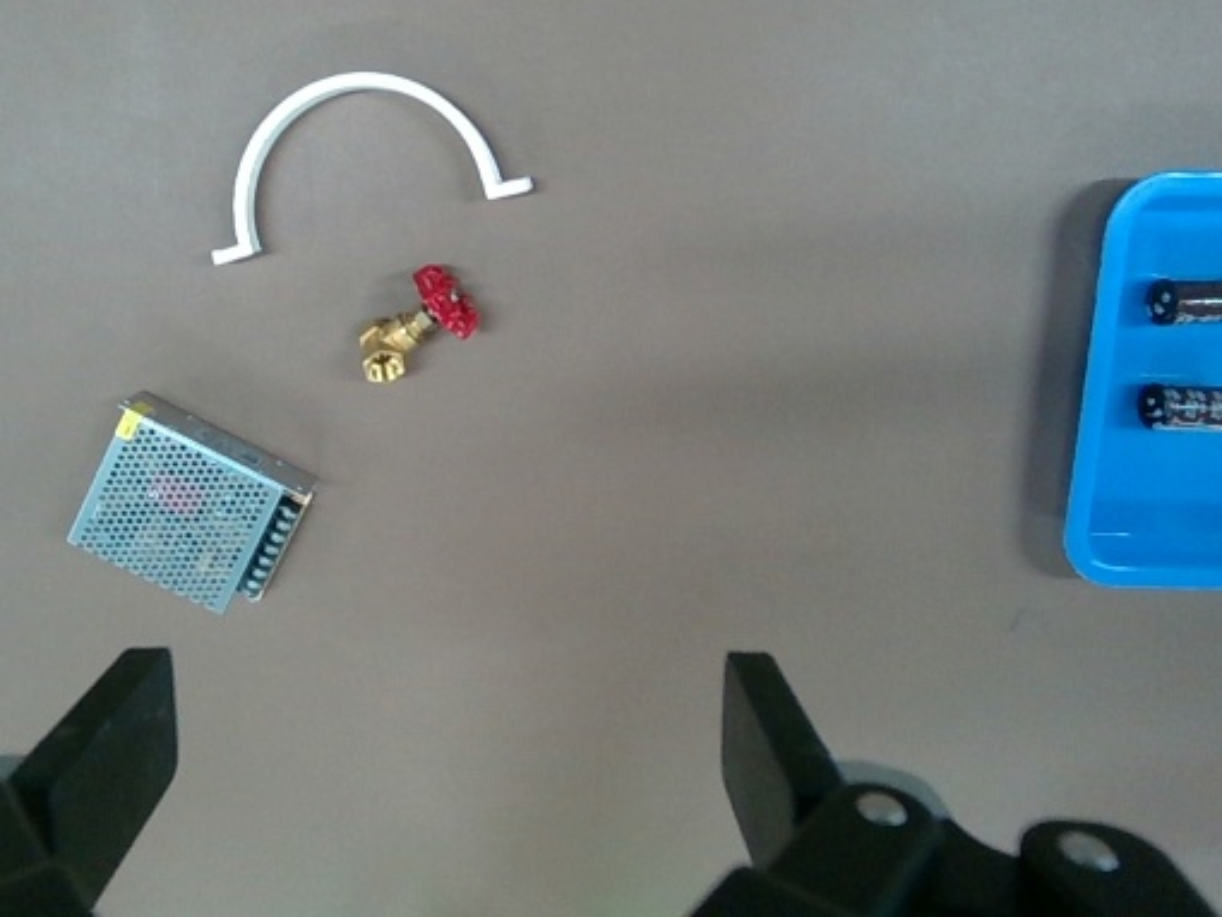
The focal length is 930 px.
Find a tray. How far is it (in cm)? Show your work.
Pixel: (1103, 387)
Edge pixels: (1165, 174), (1165, 586)
Size in pixels = 586 − 174 = 412 px
True size ≈ 26.4 cm
Depth = focal length × true size ÷ size in pixels = 930 × 26.4 ÷ 412 = 59.6 cm
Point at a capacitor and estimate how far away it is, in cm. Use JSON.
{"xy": [1191, 402], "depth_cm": 57.7}
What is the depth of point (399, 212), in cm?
58.6
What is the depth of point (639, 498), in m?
0.621
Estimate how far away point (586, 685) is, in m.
0.647
